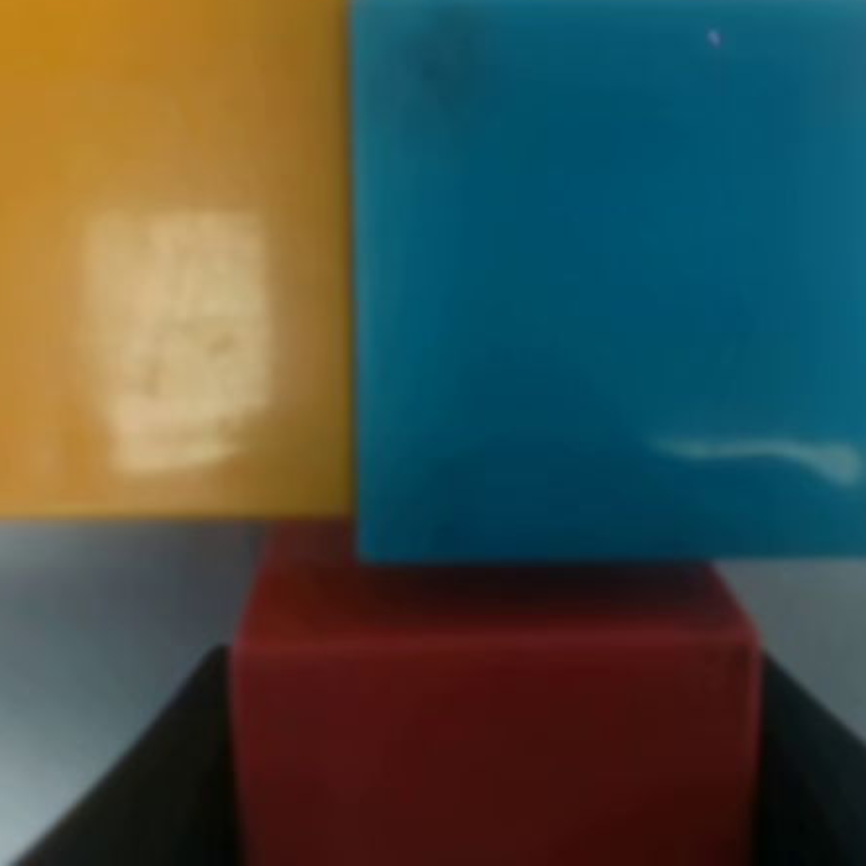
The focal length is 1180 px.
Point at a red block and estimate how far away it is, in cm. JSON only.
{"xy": [482, 717], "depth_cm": 9.7}
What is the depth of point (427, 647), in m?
0.10
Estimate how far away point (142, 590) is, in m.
0.13
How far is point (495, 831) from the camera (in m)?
0.10
